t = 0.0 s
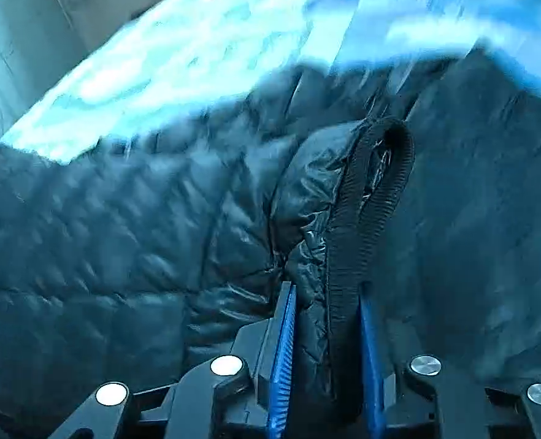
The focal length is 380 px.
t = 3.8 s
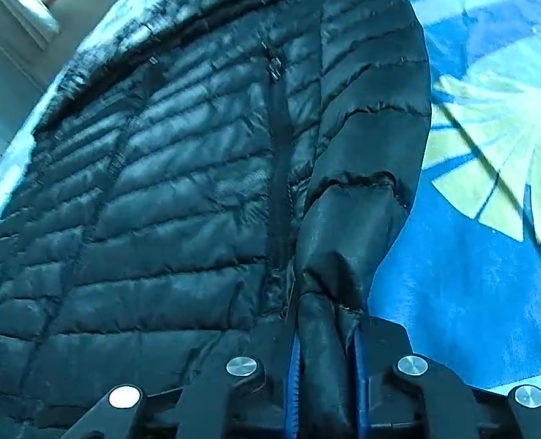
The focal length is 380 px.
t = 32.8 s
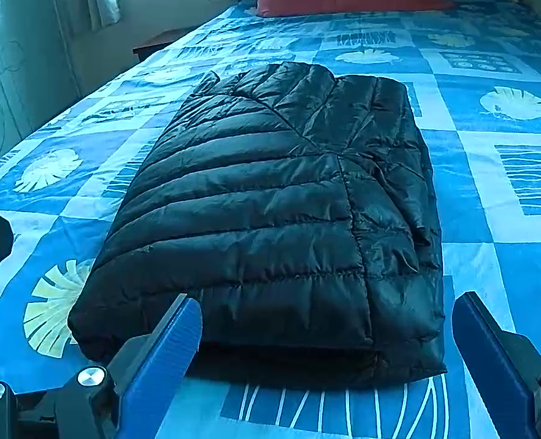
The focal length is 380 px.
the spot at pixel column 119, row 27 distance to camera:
1988 mm
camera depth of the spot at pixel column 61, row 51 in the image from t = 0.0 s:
1816 mm
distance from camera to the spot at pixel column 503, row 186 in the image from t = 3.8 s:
141 mm
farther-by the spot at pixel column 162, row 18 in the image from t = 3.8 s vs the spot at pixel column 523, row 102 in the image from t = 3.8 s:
269 mm
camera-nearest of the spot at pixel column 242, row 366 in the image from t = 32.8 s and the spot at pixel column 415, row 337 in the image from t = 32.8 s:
the spot at pixel column 415, row 337 in the image from t = 32.8 s
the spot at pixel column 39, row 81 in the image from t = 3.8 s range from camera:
2175 mm
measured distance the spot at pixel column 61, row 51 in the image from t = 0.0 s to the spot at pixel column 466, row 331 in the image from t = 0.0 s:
2379 mm
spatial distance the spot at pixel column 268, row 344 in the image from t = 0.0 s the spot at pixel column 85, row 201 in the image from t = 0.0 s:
184 mm
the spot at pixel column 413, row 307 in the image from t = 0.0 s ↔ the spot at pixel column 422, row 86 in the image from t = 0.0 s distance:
162 mm
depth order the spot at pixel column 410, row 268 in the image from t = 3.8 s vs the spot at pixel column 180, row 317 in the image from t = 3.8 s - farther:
the spot at pixel column 180, row 317 in the image from t = 3.8 s
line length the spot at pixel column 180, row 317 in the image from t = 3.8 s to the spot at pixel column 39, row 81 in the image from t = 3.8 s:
2759 mm
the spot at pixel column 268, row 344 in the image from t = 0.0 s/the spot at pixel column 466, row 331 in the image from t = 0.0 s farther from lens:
the spot at pixel column 466, row 331 in the image from t = 0.0 s
